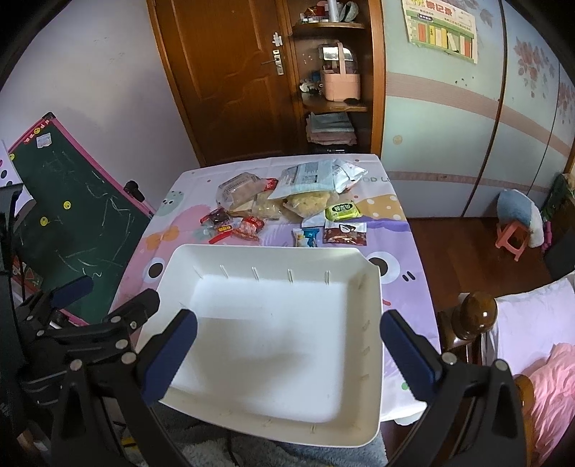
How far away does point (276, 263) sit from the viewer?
1.107ft

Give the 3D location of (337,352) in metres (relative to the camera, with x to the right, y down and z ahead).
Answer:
(0.071, 0.150, 0.284)

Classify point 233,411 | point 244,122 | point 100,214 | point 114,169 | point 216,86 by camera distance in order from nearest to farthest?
1. point 233,411
2. point 100,214
3. point 114,169
4. point 216,86
5. point 244,122

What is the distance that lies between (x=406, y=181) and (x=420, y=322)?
40.04 inches

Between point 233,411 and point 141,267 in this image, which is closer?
point 233,411

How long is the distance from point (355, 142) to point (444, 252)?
853 millimetres

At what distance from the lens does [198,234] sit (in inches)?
18.79

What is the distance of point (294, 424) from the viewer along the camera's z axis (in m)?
0.220

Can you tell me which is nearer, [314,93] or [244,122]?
[314,93]

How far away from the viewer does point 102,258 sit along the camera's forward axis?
1.727 ft

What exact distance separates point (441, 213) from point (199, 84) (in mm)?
1917

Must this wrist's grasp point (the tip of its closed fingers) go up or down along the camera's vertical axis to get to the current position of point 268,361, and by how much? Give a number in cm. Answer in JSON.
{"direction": "down", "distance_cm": 12.9}

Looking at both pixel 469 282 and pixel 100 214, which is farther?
pixel 469 282

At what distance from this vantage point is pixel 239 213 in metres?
0.487

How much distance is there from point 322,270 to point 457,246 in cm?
128.9

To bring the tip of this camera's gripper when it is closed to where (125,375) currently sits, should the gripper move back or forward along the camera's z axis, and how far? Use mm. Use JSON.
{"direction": "back", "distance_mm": 74}

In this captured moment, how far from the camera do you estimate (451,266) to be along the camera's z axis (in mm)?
1035

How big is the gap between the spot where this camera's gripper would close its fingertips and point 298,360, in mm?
199

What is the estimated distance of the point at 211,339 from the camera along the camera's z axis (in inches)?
12.49

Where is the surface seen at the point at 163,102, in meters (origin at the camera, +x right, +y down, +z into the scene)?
(-0.866, -1.002, 1.094)

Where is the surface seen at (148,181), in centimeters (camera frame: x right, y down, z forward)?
(-85.1, -40.5, 110.5)

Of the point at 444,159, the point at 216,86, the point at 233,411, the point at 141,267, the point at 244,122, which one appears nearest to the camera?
the point at 233,411

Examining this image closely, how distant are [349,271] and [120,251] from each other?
72.6cm

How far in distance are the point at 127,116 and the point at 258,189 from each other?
107.7cm

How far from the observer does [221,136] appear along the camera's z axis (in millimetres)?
1516

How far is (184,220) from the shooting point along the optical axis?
1.703 feet

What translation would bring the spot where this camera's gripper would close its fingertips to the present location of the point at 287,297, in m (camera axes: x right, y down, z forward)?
(-0.003, 0.044, 0.221)
